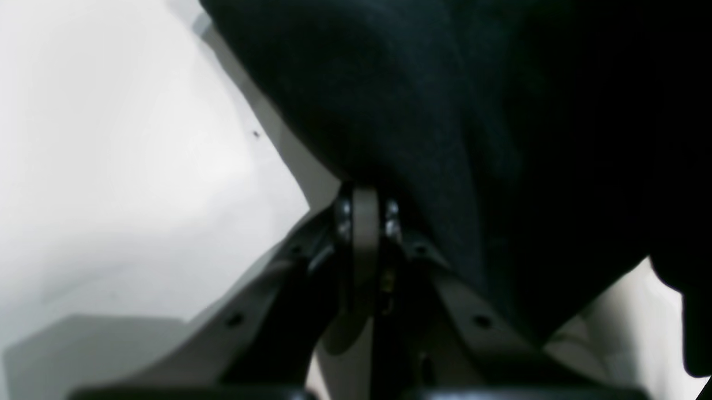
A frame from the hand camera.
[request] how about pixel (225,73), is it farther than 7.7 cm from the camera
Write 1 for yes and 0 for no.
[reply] 1
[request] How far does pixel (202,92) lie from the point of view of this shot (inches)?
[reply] 4.3 in
